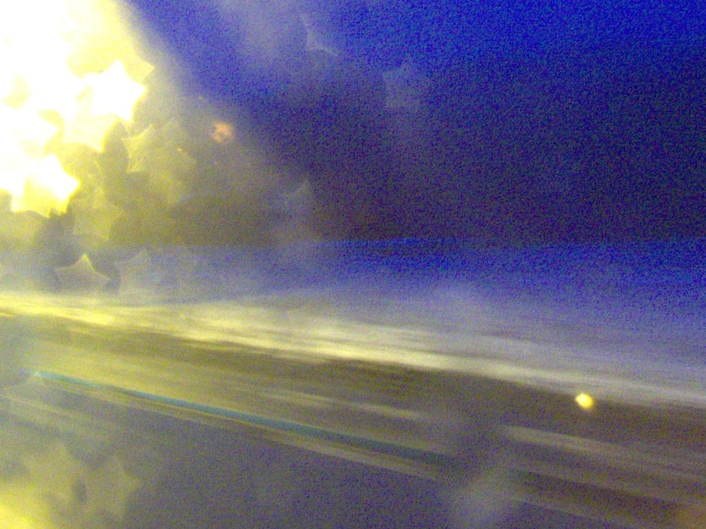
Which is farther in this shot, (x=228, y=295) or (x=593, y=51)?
(x=228, y=295)

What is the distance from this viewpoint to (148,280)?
24.2 meters

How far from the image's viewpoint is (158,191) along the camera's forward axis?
70.0 meters

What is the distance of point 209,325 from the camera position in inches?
451

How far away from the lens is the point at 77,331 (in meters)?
10.4

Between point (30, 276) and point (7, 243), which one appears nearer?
point (30, 276)

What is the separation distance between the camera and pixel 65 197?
6813 cm

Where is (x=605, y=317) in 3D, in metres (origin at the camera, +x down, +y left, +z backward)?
(0.86, -4.26, -12.66)

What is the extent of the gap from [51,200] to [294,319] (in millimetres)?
61511

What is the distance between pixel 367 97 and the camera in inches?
79.4

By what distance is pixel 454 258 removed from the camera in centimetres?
3160

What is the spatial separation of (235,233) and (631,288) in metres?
49.1

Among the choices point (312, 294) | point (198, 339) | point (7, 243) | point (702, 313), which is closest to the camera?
point (198, 339)

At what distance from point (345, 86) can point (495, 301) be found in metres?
13.4

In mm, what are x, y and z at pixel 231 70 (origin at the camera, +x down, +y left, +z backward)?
(-647, 416, -2516)

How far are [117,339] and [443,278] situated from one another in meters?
13.2

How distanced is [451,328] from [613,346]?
2896 mm

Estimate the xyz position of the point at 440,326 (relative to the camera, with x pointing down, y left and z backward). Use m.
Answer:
(1.00, -1.43, -12.34)

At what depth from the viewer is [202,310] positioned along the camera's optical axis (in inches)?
582

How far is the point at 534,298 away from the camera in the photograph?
604 inches

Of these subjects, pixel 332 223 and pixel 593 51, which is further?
pixel 332 223

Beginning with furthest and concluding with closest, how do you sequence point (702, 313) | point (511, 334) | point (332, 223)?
point (332, 223), point (702, 313), point (511, 334)

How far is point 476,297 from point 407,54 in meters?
14.7
